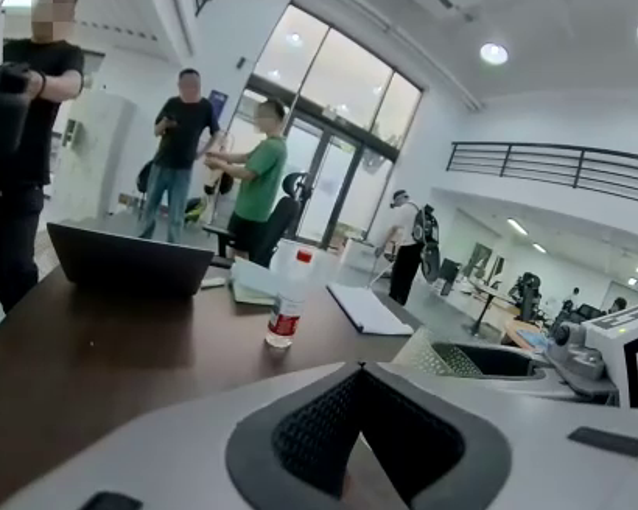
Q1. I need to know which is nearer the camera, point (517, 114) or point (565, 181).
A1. point (565, 181)

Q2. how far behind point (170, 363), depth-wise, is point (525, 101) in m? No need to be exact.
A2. 2.9 meters

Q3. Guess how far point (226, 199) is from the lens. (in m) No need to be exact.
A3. 3.7 meters

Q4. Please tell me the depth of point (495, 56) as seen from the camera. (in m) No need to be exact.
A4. 2.8 meters

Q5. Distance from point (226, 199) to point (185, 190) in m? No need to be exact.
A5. 1.7 meters

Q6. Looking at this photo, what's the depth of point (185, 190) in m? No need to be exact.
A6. 2.0 meters

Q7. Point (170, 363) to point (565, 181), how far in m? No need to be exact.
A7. 5.1 meters

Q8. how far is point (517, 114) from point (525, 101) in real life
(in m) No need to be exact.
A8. 0.4 meters

